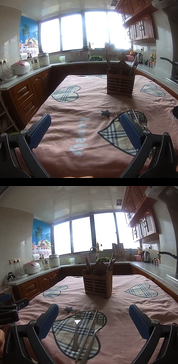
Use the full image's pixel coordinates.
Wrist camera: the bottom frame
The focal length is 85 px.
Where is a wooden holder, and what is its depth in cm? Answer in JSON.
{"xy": [98, 284], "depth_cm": 42.3}
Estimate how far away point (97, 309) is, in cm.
32.6
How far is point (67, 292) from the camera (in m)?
0.506
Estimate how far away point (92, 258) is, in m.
2.107
